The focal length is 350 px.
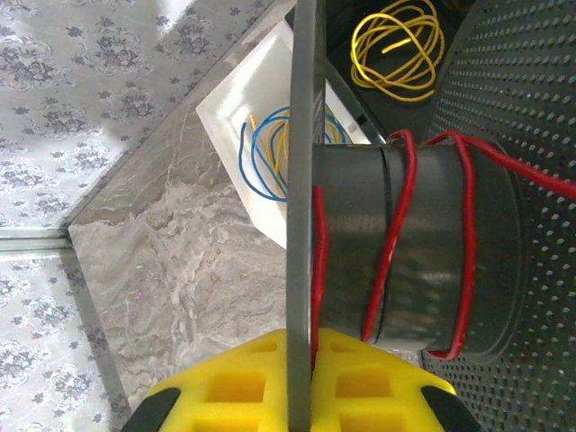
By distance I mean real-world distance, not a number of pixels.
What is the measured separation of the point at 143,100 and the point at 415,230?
0.451 metres

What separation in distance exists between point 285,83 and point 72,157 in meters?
0.327

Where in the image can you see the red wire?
(469, 243)

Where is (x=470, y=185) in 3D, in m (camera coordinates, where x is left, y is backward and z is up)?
(-0.056, -0.110, 0.010)

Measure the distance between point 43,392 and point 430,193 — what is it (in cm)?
59.8

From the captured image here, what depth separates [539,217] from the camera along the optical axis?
0.093 meters

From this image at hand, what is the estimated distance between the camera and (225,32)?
0.435 meters

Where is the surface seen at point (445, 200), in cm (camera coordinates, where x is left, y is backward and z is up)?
(-5.0, -11.4, 0.5)

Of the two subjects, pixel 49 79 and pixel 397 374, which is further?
pixel 49 79

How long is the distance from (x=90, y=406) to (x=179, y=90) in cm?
48.1

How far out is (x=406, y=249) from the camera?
11.2 cm

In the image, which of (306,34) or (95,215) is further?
(95,215)

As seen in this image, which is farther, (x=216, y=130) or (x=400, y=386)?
(x=216, y=130)

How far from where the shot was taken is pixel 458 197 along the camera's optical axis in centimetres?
11.4

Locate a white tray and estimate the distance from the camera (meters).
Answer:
[225,117], 0.359 meters

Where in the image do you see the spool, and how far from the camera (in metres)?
(423, 243), 0.112 metres

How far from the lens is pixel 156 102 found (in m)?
0.475

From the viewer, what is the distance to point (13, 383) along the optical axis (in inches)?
18.45

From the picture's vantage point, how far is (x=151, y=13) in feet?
1.210

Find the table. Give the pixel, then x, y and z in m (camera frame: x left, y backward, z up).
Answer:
[180, 270], at (0.147, -0.464, -0.071)

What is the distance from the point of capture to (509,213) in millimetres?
102
